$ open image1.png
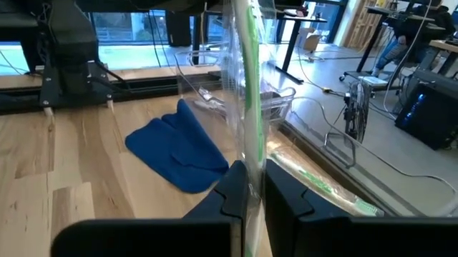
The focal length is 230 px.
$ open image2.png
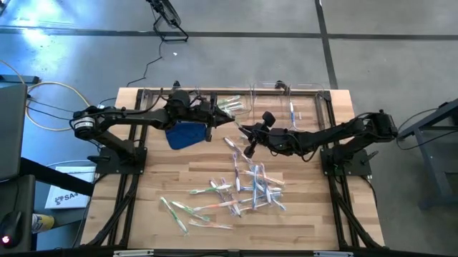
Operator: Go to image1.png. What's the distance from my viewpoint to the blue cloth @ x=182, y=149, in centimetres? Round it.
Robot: 41
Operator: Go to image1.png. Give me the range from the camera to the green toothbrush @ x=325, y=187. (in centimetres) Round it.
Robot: 38
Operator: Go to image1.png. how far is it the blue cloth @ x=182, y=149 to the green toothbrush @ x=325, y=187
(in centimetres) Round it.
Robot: 25
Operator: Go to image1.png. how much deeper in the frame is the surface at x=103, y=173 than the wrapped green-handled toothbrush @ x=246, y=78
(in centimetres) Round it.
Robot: 25
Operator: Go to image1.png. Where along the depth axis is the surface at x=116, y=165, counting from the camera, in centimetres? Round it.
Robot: 36
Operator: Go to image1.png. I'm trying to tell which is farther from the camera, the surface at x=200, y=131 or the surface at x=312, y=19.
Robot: surface at x=312, y=19
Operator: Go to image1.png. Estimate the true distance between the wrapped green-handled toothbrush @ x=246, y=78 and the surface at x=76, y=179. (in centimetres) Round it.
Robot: 34
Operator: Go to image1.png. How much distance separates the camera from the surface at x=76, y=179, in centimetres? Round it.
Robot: 33
